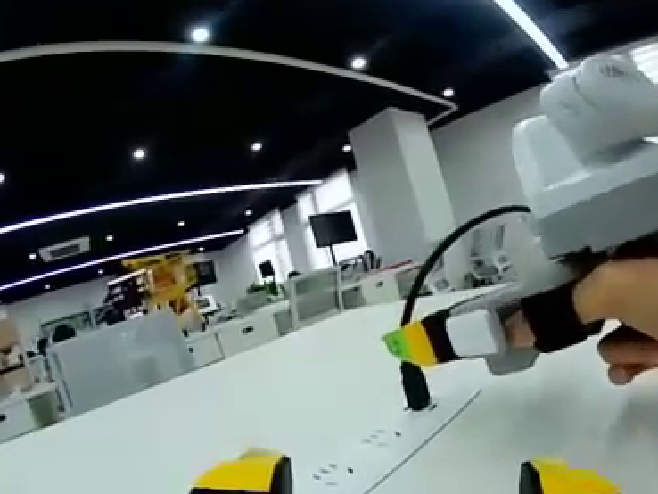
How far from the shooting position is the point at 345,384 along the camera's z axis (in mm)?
381

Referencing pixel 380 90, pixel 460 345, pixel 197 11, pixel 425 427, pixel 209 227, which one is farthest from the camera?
pixel 209 227

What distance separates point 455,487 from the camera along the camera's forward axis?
0.15 m

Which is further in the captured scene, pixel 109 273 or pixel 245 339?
pixel 109 273

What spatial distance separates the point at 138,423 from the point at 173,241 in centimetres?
594.9

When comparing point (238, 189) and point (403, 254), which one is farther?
point (238, 189)

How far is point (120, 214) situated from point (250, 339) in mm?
3953

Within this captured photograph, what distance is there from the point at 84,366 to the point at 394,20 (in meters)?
3.28

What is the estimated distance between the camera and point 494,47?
11.111ft

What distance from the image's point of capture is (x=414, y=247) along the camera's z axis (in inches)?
166.05

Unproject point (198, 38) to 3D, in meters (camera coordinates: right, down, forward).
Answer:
(-0.941, -1.413, 2.179)

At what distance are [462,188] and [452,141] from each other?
2.396ft

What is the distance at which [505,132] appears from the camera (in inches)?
180.52

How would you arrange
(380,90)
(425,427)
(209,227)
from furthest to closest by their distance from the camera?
(209,227), (380,90), (425,427)

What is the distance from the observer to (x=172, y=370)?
3.665 feet

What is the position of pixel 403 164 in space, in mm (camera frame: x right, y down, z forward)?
(829, -942, 4165)

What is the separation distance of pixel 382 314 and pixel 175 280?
6.105 ft

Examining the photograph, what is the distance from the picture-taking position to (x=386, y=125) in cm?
426.7

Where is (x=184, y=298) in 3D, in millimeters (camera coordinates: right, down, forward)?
(-948, 312, 2308)

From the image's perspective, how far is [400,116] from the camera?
4282 millimetres

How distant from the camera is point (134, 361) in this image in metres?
1.06

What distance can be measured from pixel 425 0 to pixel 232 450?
3.35 meters

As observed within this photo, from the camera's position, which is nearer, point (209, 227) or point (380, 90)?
point (380, 90)
